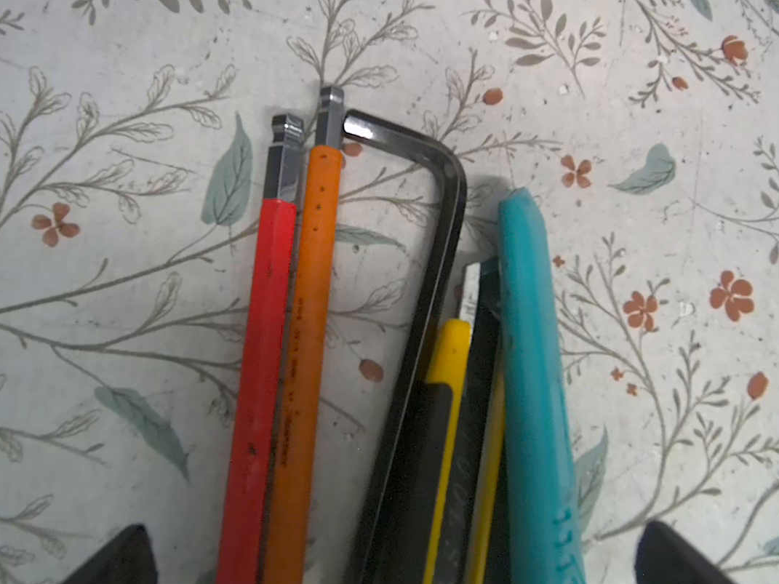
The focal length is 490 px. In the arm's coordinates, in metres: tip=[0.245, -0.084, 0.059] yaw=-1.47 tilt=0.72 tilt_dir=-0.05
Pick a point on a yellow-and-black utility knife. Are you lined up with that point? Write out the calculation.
Yellow-and-black utility knife: at (457, 441)
Where the gripper would land if lowered vertically: (365, 503)
Gap right in the picture ~ 0.025 m
Gap up in the picture ~ 0.017 m
Picture right, in the arm's axes = (cos(yaw), sin(yaw)) = (cos(-1.47), sin(-1.47)) = (0.101, -0.995)
Picture up, in the arm's axes = (-sin(yaw), cos(yaw)) = (0.995, 0.101)
Move = gap right * picture right + gap up * picture up = 0.025 * (0.101, -0.995) + 0.017 * (0.995, 0.101) = (0.019, -0.023) m
Goal = tip + move = (0.245, -0.084) + (0.019, -0.023) = (0.264, -0.107) m
Length of the move = sqrt(0.019**2 + (-0.023)**2) = 0.030 m
Lined up (within 0.02 m)? 0.030 >= 0.02, so no
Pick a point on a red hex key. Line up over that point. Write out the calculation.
Red hex key: at (260, 366)
Where the gripper would land if lowered vertically: (365, 503)
Gap right in the picture ~ -0.031 m
Gap up in the picture ~ 0.036 m
Picture right, in the arm's axes = (cos(yaw), sin(yaw)) = (cos(-1.47), sin(-1.47)) = (0.101, -0.995)
Picture up, in the arm's axes = (-sin(yaw), cos(yaw)) = (0.995, 0.101)
Move = gap right * picture right + gap up * picture up = -0.031 * (0.101, -0.995) + 0.036 * (0.995, 0.101) = (0.033, 0.034) m
Goal = tip + move = (0.245, -0.084) + (0.033, 0.034) = (0.278, -0.050) m
Length of the move = sqrt(0.033**2 + 0.034**2) = 0.047 m
Lined up to begin with (within 0.02 m)? 0.047 >= 0.02, so no
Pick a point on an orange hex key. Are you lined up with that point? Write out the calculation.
Orange hex key: at (306, 366)
Where the gripper would land if lowered vertically: (365, 503)
Gap right in the picture ~ -0.018 m
Gap up in the picture ~ 0.036 m
Picture right, in the arm's axes = (cos(yaw), sin(yaw)) = (cos(-1.47), sin(-1.47)) = (0.101, -0.995)
Picture up, in the arm's axes = (-sin(yaw), cos(yaw)) = (0.995, 0.101)
Move = gap right * picture right + gap up * picture up = -0.018 * (0.101, -0.995) + 0.036 * (0.995, 0.101) = (0.034, 0.022) m
Goal = tip + move = (0.245, -0.084) + (0.034, 0.022) = (0.279, -0.062) m
Length of the move = sqrt(0.034**2 + 0.022**2) = 0.040 m
Lined up (within 0.02 m)? 0.040 >= 0.02, so no
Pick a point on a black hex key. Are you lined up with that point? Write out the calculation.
Black hex key: at (435, 259)
Where the gripper would land if lowered vertically: (365, 503)
Gap right in the picture ~ 0.021 m
Gap up in the picture ~ 0.068 m
Picture right, in the arm's axes = (cos(yaw), sin(yaw)) = (cos(-1.47), sin(-1.47)) = (0.101, -0.995)
Picture up, in the arm's axes = (-sin(yaw), cos(yaw)) = (0.995, 0.101)
Move = gap right * picture right + gap up * picture up = 0.021 * (0.101, -0.995) + 0.068 * (0.995, 0.101) = (0.070, -0.014) m
Goal = tip + move = (0.245, -0.084) + (0.070, -0.014) = (0.315, -0.098) m
Length of the move = sqrt(0.070**2 + (-0.014)**2) = 0.071 m
Lined up (within 0.02 m)? 0.071 >= 0.02, so no
